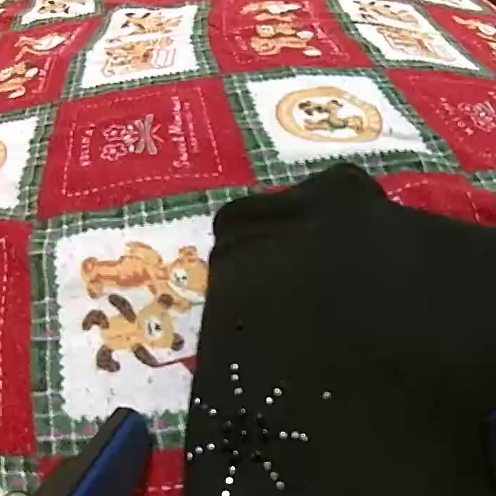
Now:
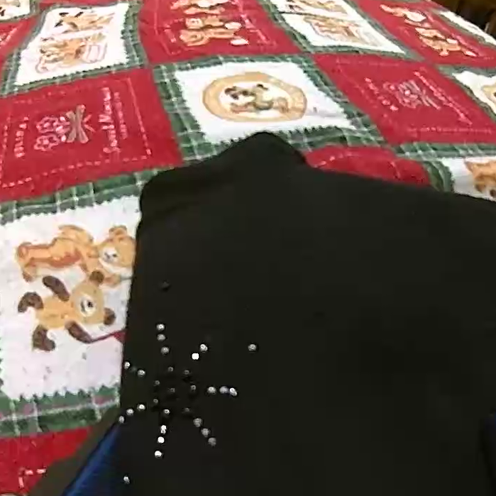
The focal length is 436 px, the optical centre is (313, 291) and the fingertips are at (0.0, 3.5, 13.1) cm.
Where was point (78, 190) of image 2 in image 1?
[147, 205]
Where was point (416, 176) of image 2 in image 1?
[492, 209]
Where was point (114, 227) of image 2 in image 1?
[184, 247]
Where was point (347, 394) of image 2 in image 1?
[418, 445]
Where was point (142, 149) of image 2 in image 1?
[214, 165]
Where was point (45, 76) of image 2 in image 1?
[112, 81]
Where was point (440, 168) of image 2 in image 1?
out of view
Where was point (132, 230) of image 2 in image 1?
[204, 254]
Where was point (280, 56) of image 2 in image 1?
[354, 70]
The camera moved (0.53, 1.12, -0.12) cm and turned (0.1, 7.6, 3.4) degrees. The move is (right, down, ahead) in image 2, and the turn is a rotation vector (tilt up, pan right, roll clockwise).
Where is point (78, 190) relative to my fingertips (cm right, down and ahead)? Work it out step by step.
Match in image 1: (147, 205)
Lens distortion: too large to triangulate
Depth by eye: about 15.3 cm
Right of the camera: about -9.4 cm
Down from the camera: about -4.1 cm
From the fingertips = (right, down, depth) - fingertips = (-9.4, -4.1, 15.3) - (0.0, 3.5, 13.1) = (-9.4, -7.6, 2.2) cm
Between the fingers? no
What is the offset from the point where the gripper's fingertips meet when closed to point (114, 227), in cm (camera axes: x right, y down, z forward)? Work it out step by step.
Match in image 1: (184, 247)
Lens distortion: too large to triangulate
Depth by eye: about 14.5 cm
Right of the camera: about -7.2 cm
Down from the camera: about -2.3 cm
From the fingertips = (right, down, depth) - fingertips = (-7.2, -2.3, 14.5) - (0.0, 3.5, 13.1) = (-7.2, -5.8, 1.4) cm
Between the fingers? no
